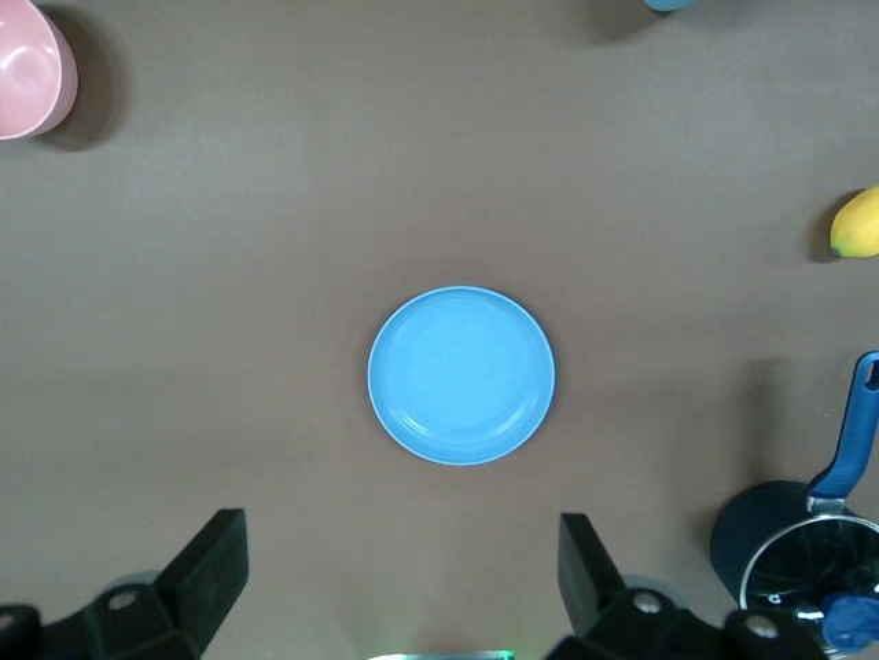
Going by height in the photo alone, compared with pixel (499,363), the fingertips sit lower.
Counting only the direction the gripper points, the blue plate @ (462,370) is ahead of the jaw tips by 41.0 cm.
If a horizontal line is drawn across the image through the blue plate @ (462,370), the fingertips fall below it.
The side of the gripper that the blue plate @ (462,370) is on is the right.
